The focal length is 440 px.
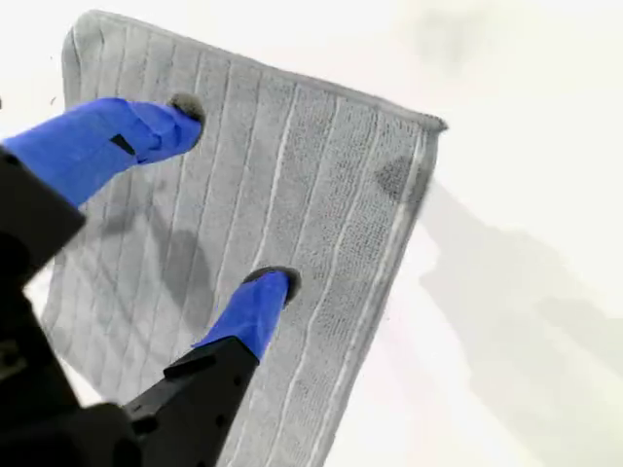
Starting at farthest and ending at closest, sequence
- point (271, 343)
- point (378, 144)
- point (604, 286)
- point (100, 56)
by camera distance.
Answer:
point (100, 56) → point (271, 343) → point (378, 144) → point (604, 286)

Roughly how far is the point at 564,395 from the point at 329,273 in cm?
10.8

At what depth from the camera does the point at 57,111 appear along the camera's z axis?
342 millimetres

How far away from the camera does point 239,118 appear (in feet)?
0.776

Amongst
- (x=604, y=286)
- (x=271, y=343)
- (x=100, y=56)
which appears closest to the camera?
(x=604, y=286)

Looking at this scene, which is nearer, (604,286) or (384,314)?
(604,286)

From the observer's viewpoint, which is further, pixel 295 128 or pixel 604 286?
pixel 295 128

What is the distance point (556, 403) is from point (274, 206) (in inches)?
5.94

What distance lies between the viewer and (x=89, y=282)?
346 mm

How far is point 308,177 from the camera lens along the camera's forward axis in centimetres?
21.6

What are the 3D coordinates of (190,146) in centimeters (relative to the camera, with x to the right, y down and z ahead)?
(-7.1, -4.9, 25.0)

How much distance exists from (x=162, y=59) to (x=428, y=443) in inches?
9.98

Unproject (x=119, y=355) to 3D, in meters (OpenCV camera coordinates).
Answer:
(-0.147, 0.092, 0.332)

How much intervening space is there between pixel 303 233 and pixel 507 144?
0.334 feet

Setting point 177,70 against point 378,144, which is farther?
point 177,70

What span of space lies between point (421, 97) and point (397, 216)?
0.050 m

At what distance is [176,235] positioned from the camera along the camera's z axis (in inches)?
10.96

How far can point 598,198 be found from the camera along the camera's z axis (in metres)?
0.153

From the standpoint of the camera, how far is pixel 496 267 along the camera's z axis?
0.174m

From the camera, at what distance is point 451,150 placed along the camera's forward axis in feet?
0.581

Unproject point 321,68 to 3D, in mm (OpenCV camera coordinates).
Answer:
(3, -76, 204)

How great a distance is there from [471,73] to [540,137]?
0.035 meters

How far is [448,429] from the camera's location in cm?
19.2
